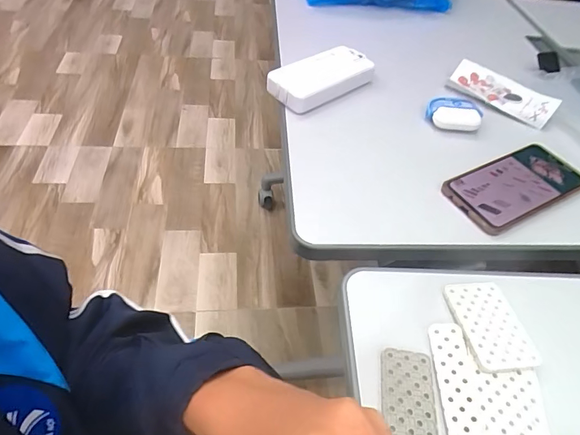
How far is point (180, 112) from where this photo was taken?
1.432 meters

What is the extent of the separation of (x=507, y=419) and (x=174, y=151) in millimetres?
1215

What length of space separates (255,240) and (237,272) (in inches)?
4.05

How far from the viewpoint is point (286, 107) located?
0.505m

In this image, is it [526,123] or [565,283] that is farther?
[526,123]

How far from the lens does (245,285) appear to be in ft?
3.572

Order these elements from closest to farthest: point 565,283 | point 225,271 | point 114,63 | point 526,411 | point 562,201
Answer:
point 526,411
point 565,283
point 562,201
point 225,271
point 114,63

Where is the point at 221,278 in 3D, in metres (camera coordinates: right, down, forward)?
(-0.181, 0.157, 1.064)

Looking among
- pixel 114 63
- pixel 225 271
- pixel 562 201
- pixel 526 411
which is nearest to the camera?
pixel 526 411

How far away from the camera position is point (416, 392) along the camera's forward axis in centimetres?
29.9

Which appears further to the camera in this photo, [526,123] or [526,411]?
[526,123]

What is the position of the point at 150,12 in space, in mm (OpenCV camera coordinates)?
(-640, -935, 1792)

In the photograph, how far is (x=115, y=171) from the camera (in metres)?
1.258

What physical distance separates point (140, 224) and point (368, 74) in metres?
0.819

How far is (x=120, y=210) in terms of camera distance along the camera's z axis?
1163mm

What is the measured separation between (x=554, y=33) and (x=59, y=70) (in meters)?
1.650

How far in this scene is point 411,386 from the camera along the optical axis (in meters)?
0.302

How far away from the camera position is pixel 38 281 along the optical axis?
29.6 centimetres

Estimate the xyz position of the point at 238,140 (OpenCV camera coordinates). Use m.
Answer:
(-0.175, -0.259, 1.341)

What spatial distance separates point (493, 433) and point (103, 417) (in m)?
0.257

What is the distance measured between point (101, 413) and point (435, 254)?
11.96 inches

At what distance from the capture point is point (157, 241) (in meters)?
1.103

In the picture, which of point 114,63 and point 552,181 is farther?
point 114,63
